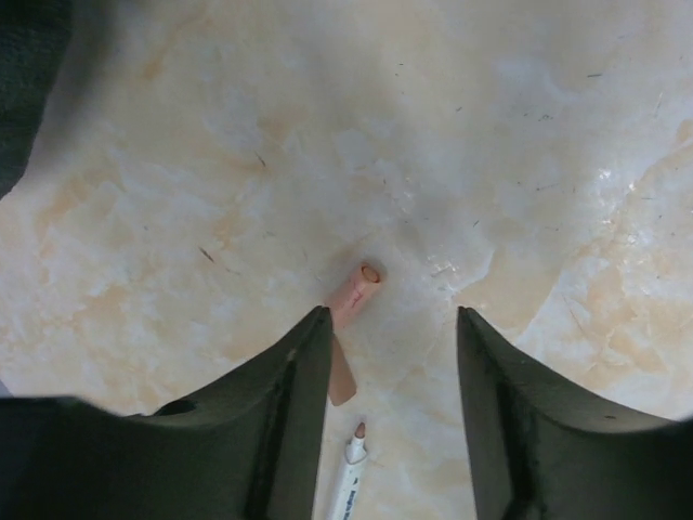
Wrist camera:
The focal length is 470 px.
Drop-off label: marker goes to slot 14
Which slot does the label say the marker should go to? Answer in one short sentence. The label says the marker should go to slot 14.
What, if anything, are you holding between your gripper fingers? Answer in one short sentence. You aren't gripping anything; your fingers are open.
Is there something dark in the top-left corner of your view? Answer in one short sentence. Yes, there is something dark in the top-left corner.
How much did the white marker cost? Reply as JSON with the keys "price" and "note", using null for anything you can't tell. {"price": null, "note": "The marker's price can't be told from the photo."}
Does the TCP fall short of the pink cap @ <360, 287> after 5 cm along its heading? No.
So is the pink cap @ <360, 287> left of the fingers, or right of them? left
